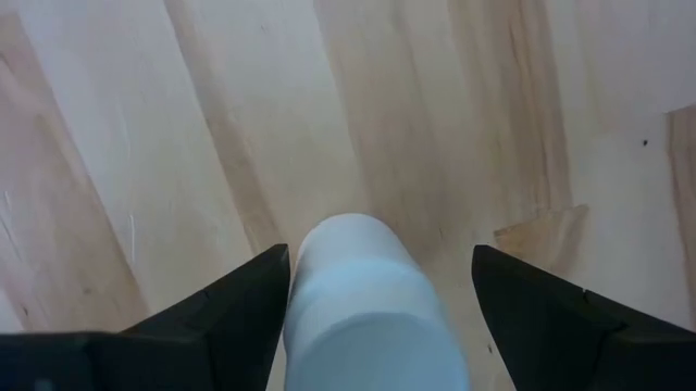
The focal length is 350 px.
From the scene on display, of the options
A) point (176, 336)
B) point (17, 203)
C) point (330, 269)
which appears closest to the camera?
point (176, 336)

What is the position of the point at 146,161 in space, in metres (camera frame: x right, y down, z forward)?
(-0.069, -0.013, 0.118)

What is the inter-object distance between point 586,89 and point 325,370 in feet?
0.428

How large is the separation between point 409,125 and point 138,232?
0.334 feet

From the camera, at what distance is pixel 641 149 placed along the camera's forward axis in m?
0.132

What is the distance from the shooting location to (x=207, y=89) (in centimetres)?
11.5

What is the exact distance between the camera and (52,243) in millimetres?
121

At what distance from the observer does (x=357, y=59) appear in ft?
0.384

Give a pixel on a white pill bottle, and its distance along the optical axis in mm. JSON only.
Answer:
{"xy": [370, 304], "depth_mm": 63}

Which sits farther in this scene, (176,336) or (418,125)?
(418,125)

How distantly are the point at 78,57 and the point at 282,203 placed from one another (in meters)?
0.079

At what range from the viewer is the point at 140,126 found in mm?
115

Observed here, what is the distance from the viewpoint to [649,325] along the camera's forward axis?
60mm

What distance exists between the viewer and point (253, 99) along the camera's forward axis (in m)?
0.117

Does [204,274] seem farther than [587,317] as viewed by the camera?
Yes

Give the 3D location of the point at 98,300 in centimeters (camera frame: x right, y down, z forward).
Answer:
(-9.1, 3.7, 12.6)

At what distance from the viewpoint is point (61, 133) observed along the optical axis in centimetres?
11.4

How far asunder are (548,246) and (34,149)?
186 millimetres
